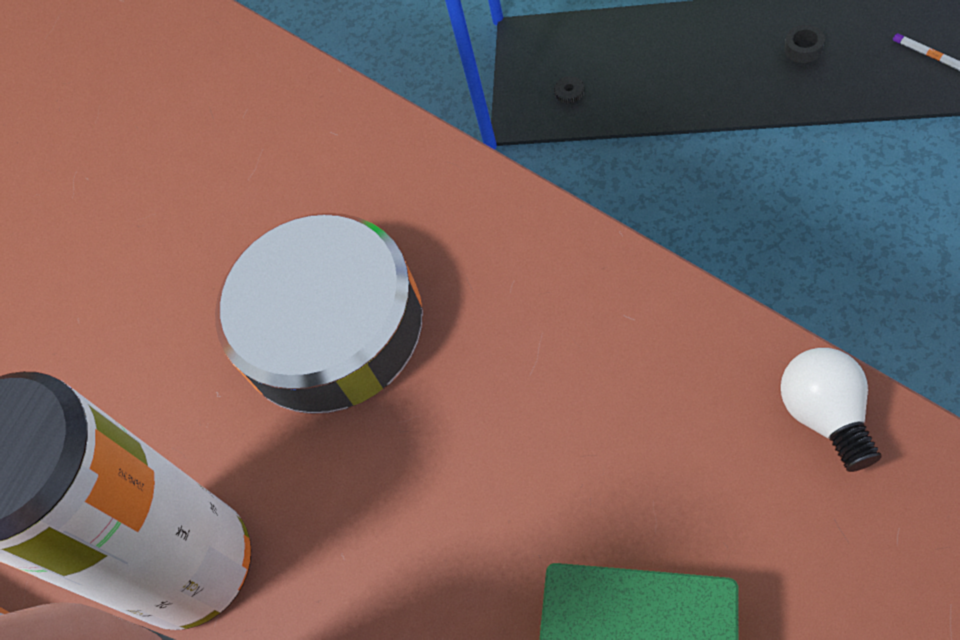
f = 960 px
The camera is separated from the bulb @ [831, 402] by 14 inches.
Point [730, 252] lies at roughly 46 inches from the camera.
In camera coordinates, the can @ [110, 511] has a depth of 11 inches.
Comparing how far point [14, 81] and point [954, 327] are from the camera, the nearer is point [14, 81].
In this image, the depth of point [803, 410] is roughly 14 inches.
